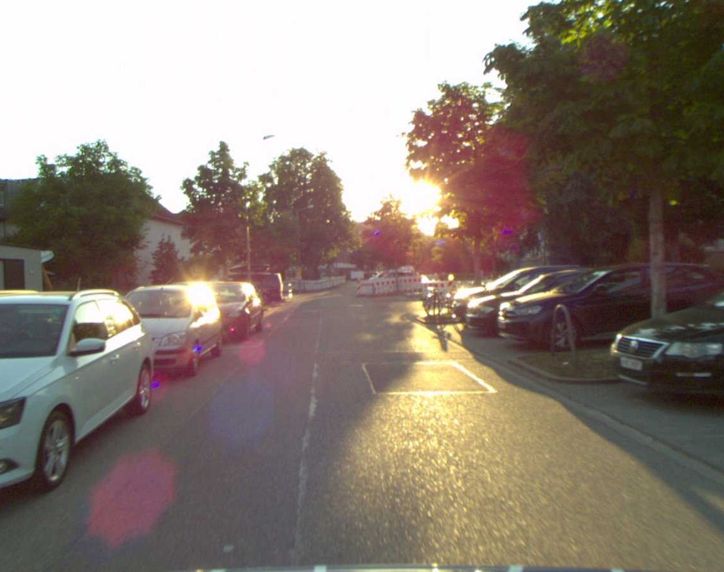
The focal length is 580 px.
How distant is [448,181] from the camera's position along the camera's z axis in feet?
55.4

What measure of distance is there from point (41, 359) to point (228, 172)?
24.0 meters

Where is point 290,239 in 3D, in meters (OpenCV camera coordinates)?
(-7.68, -4.71, 58.24)

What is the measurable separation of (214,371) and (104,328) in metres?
4.83

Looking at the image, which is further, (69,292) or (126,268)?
(126,268)

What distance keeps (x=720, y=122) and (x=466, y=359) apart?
5.79 metres

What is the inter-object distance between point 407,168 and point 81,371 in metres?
14.1

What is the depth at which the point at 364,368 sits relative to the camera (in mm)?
10197

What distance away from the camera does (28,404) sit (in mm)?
4060

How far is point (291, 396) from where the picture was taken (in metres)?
7.90

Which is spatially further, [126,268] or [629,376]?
[126,268]

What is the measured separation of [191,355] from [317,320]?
11921 millimetres

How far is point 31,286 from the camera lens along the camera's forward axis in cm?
1851

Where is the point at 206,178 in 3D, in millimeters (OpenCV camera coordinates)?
(-7463, -5027, 26477)

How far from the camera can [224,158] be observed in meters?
28.2

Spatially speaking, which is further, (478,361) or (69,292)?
(69,292)

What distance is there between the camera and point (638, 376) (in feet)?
21.0

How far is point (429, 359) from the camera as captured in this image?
11.3 meters

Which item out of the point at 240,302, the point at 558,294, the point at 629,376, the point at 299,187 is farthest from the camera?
the point at 299,187

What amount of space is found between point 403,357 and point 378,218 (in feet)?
94.5

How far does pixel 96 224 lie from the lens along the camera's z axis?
1118 inches

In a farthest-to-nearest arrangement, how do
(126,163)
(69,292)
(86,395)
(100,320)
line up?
(126,163)
(69,292)
(100,320)
(86,395)

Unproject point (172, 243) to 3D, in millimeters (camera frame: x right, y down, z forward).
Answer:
(-12592, -2792, 36874)
